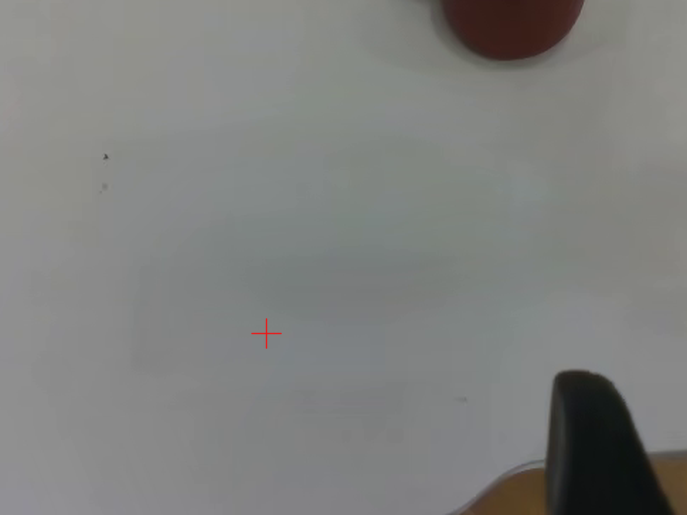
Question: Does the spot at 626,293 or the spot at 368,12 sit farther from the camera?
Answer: the spot at 368,12

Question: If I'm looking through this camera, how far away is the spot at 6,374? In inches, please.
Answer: 20.0 in

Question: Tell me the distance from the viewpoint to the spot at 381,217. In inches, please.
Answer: 21.1 in

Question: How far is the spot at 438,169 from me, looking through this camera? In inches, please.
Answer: 21.6 in

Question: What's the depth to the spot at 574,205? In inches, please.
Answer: 20.9 in

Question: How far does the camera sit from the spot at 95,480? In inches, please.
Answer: 18.8 in

